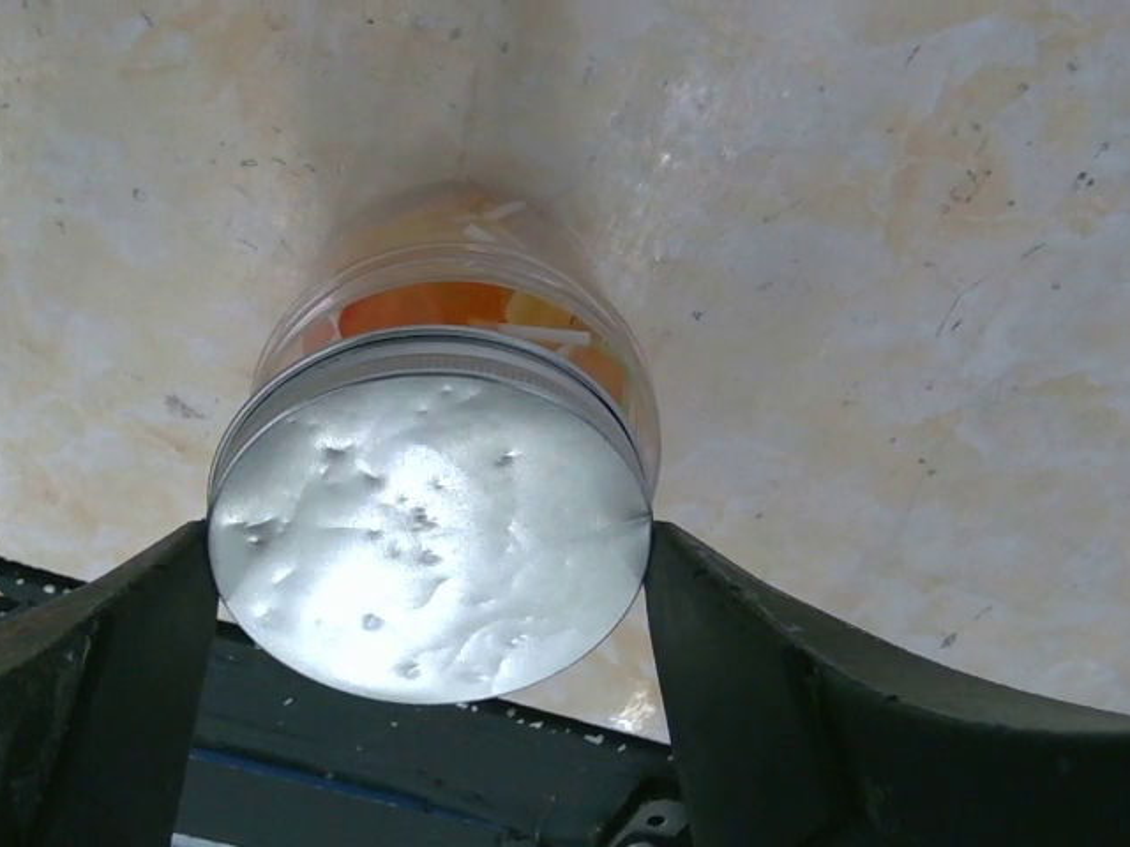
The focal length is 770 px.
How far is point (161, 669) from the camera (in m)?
0.108
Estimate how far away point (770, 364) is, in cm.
20.6
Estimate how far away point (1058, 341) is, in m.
0.202
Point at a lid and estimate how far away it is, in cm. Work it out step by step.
Pixel: (431, 519)
Edges: (209, 517), (650, 517)
Span in pixels = 650 − 209 = 441 px
True span ≈ 7.6 cm
Distance from the camera = focal length × true span / span in pixels = 770 × 7.6 / 441 = 13.3 cm
